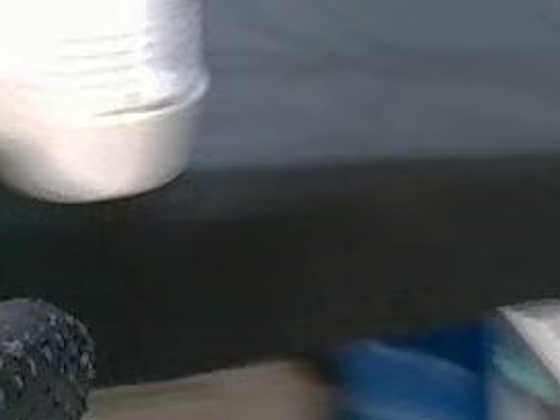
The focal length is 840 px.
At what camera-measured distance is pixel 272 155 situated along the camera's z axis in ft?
0.883

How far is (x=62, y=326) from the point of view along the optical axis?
9.4cm

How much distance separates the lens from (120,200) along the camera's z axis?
248 millimetres

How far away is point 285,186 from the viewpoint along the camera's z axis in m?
0.271

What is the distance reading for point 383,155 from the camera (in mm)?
286

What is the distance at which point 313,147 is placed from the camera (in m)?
0.276
